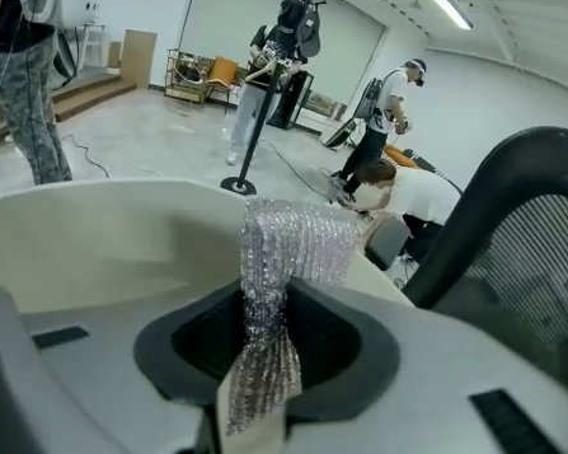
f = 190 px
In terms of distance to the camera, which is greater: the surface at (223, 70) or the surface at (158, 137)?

the surface at (223, 70)

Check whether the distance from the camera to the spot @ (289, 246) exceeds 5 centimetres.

yes

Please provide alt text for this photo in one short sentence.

A gripper is positioned at a strip of shiny silver material, with several people in a white-walled room beyond.

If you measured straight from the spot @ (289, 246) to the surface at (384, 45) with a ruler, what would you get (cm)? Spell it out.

four hundred thirty-two centimetres

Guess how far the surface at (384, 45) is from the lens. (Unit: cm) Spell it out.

two hundred twenty-nine centimetres

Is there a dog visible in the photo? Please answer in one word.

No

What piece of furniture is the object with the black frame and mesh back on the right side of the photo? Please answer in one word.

Chair

